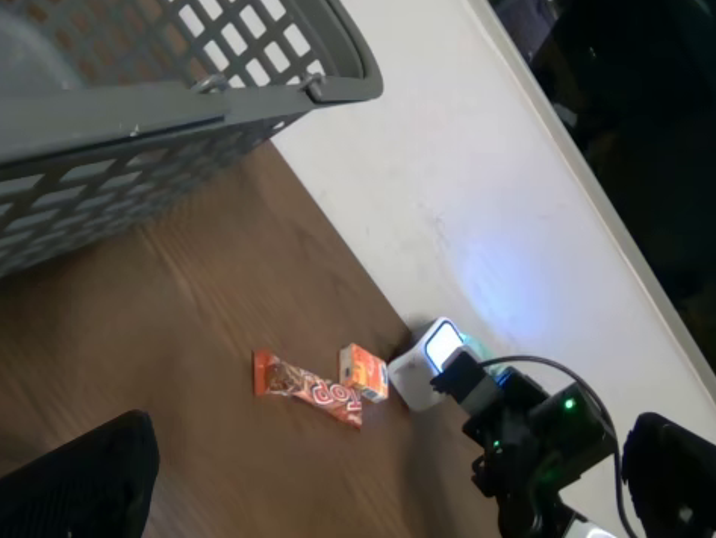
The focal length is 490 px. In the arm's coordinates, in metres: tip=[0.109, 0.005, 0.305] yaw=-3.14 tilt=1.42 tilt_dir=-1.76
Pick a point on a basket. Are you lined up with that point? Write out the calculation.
Basket: pixel (90, 99)
Spot straight below the gripper: left of the picture
Gap right in the picture ≈ -0.079 m (as if seen from straight overhead; perspective puts the point's pixel right of the landing spot)
Gap up in the picture ≈ 0.081 m
Picture right, in the arm's axes = (cos(yaw), sin(yaw)) = (cos(-3.14), sin(-3.14)) = (-1.000, -0.002)
Picture up, in the arm's axes = (-sin(yaw), cos(yaw)) = (0.002, -1.000)
Move = gap right * picture right + gap up * picture up = -0.079 * (-1.000, -0.002) + 0.081 * (0.002, -1.000) = (0.079, -0.081) m
New position = tip + move = (0.109, 0.005) + (0.079, -0.081) = (0.188, -0.076) m
Length of the move = sqrt(0.079^2 + (-0.081)^2) = 0.113 m
Lined up (within 0.02 m)? 0.113 >= 0.02, so no
